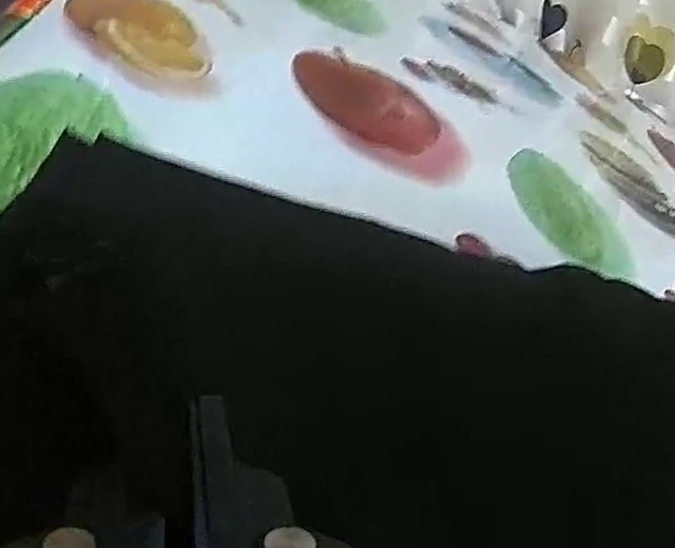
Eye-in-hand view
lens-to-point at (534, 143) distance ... 38.2 cm
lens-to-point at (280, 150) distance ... 25.4 cm
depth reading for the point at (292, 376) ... 17.2 cm
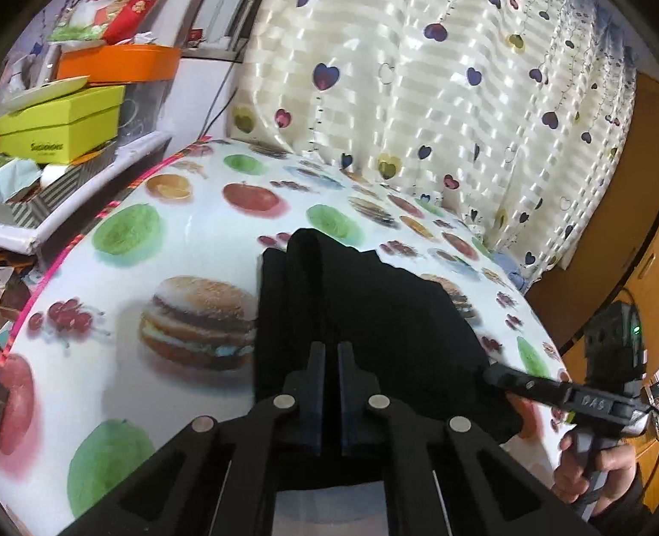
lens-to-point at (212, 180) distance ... 34.6 cm
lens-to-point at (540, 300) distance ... 86.9 cm
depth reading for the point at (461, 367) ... 20.3 cm
